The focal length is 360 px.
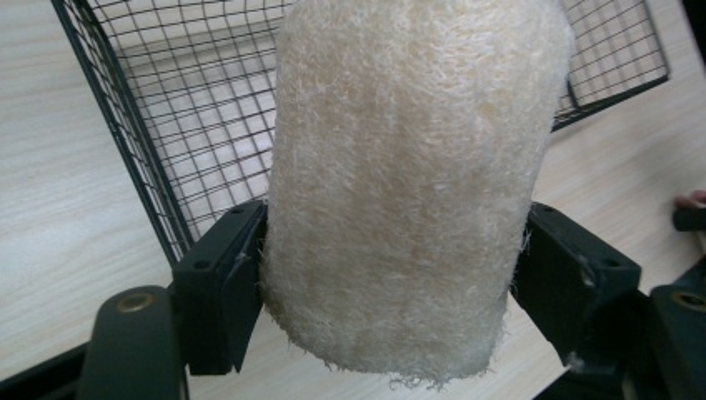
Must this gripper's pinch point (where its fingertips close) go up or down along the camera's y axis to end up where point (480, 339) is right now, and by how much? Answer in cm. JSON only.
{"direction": "down", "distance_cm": 2.3}

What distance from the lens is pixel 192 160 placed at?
221mm

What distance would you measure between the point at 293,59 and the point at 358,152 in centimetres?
2.1

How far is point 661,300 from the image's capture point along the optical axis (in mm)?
62

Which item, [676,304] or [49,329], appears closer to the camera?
[676,304]

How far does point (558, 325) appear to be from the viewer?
2.96 inches

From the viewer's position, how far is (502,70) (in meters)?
0.059

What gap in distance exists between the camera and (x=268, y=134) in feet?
0.783

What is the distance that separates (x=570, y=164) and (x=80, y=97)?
38.6 centimetres

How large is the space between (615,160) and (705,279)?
17.6cm

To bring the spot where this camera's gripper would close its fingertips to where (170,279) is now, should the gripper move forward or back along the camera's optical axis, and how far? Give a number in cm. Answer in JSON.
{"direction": "forward", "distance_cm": 9.6}

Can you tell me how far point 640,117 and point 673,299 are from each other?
42.6 cm

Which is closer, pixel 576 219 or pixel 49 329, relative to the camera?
pixel 49 329

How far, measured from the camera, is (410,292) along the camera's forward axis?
0.071 metres

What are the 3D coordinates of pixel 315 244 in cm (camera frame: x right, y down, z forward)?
(-0.7, 0.9, 7.2)

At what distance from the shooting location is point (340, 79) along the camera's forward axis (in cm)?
6.2

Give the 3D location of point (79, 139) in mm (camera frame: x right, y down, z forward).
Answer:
(-153, -34, 201)

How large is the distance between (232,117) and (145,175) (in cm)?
6.2

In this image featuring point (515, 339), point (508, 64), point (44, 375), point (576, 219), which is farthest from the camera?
point (576, 219)

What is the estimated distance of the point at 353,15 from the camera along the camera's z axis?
0.195ft

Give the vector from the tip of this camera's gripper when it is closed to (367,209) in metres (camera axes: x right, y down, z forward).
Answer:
(-0.008, -0.005, -0.045)

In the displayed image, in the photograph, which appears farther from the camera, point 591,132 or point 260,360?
point 591,132

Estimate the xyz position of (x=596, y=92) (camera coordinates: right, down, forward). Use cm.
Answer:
(25.0, -10.9, 36.4)

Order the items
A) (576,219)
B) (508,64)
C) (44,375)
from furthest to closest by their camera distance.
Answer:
(576,219) > (44,375) > (508,64)

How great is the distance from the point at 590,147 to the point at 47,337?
44.4 cm

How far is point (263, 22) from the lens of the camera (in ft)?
0.807

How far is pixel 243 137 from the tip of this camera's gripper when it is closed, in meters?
0.151
